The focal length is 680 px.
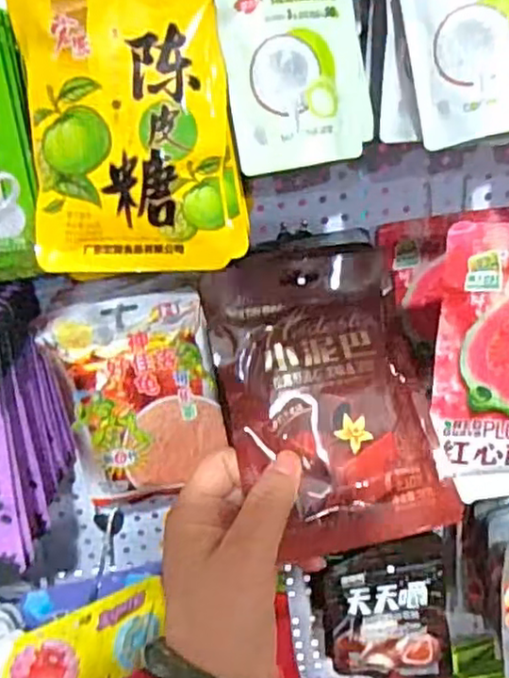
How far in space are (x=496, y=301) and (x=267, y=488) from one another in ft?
0.58

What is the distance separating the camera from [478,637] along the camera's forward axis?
0.64 m

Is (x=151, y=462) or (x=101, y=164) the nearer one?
(x=101, y=164)

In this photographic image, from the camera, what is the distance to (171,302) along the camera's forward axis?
430 millimetres

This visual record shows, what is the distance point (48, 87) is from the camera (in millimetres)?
362

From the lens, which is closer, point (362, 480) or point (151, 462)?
point (362, 480)

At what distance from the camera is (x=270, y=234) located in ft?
1.69

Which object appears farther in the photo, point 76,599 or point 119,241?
point 76,599

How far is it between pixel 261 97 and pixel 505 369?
0.21 metres

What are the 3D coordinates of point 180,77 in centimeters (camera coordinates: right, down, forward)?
(-3.9, -13.6, 35.6)

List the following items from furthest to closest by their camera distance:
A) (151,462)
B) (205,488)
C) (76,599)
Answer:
(76,599) → (151,462) → (205,488)

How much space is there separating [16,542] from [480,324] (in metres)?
0.31

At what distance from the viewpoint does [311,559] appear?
1.104 ft

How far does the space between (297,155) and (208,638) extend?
0.25 metres

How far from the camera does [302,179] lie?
507 millimetres

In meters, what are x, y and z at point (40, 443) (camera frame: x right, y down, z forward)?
(-0.153, 0.075, 0.480)

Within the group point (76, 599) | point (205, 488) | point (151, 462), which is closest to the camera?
point (205, 488)

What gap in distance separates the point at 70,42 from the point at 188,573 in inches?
10.86

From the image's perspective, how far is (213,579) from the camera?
31.1cm

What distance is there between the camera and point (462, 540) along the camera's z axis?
57.7 cm

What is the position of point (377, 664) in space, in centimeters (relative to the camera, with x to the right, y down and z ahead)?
(9.7, 25.6, 52.1)

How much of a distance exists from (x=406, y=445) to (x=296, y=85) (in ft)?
0.66

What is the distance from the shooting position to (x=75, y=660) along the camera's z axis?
480mm
